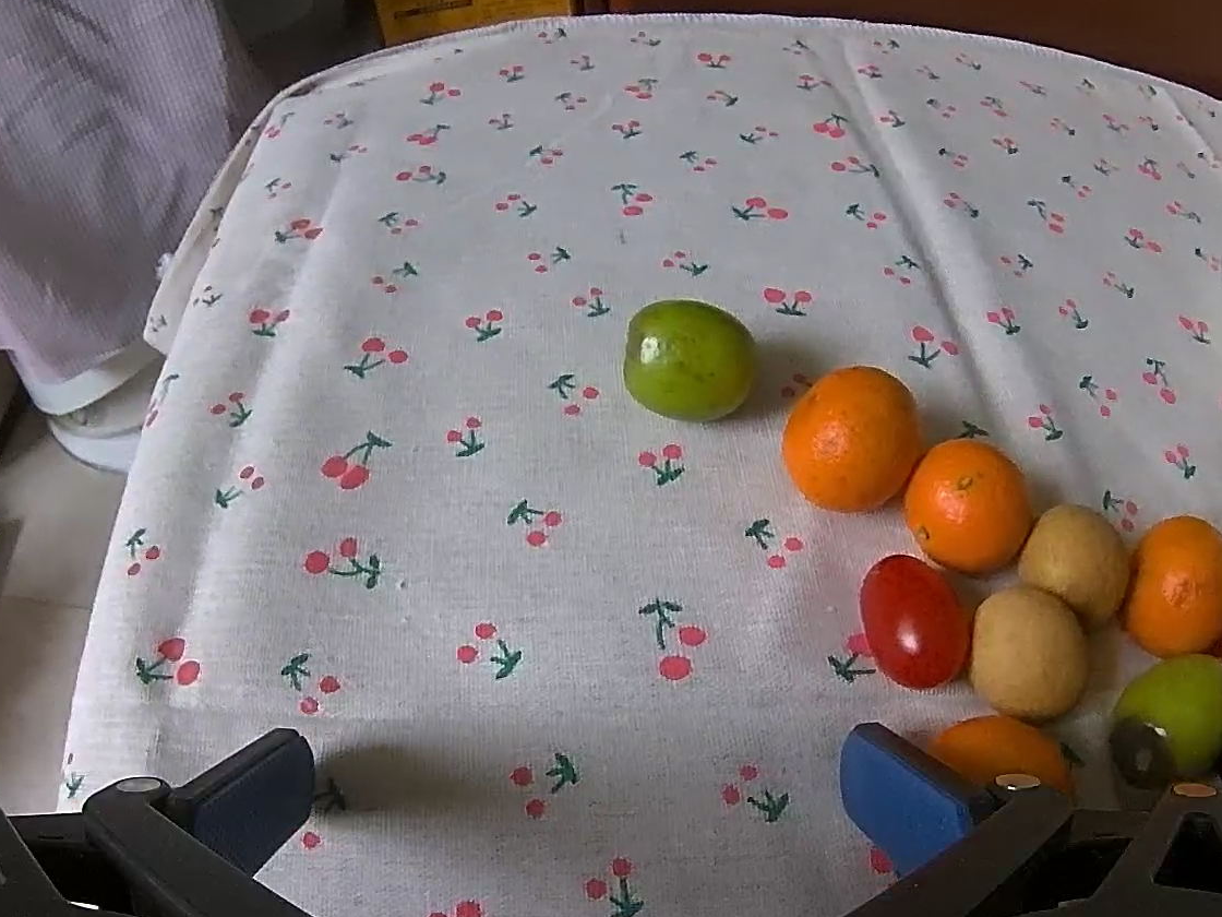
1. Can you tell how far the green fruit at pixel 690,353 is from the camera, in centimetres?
17.8 cm.
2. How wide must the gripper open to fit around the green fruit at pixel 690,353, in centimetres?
3.0 cm.
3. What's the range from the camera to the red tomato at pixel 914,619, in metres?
0.149 m.
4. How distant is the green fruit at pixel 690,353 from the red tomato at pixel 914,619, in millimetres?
76 mm.
